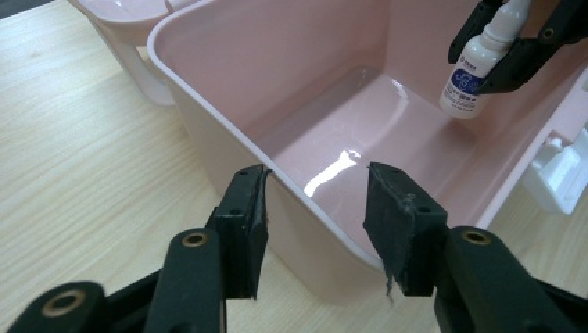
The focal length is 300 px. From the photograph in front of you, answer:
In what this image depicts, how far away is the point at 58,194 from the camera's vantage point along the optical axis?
0.754 ft

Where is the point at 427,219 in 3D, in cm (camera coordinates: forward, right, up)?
(6.9, 3.1, -1.2)

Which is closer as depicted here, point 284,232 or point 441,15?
point 284,232

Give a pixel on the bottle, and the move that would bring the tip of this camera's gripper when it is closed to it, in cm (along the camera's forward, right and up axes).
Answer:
[479, 68], offset (7.9, 11.0, 7.1)

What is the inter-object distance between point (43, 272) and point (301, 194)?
21.3 centimetres

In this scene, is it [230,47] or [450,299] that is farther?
[230,47]

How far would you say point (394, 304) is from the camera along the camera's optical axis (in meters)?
0.20

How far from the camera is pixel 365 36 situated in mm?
282

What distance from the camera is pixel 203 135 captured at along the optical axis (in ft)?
0.50

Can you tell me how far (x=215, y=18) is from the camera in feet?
0.53

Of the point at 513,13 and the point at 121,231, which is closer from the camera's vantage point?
the point at 513,13

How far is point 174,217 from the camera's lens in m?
0.22

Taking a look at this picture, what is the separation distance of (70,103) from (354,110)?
10.39 inches

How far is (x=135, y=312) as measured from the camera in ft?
0.20

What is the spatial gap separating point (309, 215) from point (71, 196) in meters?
0.22

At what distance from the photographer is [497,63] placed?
18.6 cm

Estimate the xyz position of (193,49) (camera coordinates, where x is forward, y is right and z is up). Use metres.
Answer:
(0.161, -0.054, 0.063)

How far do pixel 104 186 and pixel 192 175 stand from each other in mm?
68
